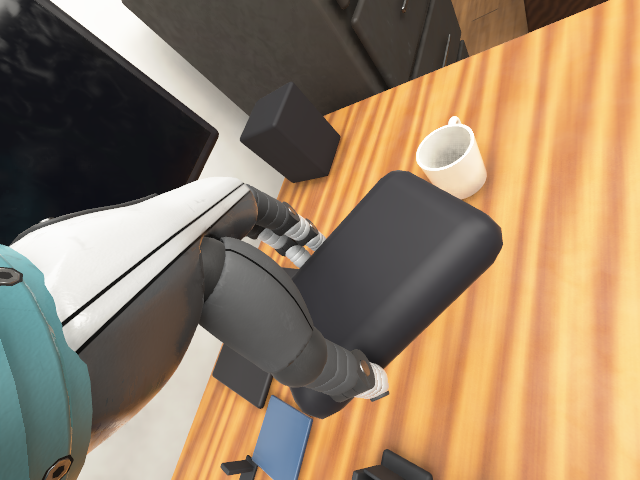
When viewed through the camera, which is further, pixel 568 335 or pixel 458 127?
pixel 458 127

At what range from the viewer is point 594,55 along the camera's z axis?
0.393 meters

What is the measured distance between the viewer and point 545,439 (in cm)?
27.2

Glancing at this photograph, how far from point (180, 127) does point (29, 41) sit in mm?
180

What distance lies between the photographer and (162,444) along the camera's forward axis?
872 millimetres

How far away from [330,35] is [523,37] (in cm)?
37.1

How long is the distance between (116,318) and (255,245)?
1089 millimetres

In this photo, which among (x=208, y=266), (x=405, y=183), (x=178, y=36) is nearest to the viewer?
(x=208, y=266)

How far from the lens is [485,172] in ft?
1.340

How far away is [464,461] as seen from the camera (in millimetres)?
302

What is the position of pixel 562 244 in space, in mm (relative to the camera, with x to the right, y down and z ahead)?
(280, 5, 327)

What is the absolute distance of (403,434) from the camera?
0.348 m

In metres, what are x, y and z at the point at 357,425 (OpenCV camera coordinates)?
(0.051, 0.254, 0.387)

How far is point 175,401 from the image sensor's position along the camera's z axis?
0.900 metres

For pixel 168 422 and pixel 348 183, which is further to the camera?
pixel 168 422

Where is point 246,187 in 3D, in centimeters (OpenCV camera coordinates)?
(-3.4, -2.4, 12.9)

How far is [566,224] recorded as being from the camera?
332 millimetres

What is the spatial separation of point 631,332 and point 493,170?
0.803ft

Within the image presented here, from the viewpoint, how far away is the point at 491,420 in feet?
0.991

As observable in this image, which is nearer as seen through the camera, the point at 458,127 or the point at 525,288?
the point at 525,288

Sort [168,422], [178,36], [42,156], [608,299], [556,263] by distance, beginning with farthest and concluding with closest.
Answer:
[168,422] > [178,36] > [42,156] > [556,263] > [608,299]

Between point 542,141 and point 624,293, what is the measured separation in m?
0.218

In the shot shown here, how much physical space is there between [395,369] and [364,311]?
0.939 feet
